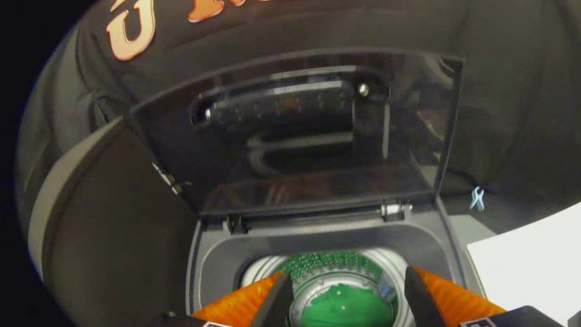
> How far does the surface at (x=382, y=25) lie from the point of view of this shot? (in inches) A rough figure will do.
Around 21 inches
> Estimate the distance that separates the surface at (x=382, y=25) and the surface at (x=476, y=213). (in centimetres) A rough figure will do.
Around 113 centimetres
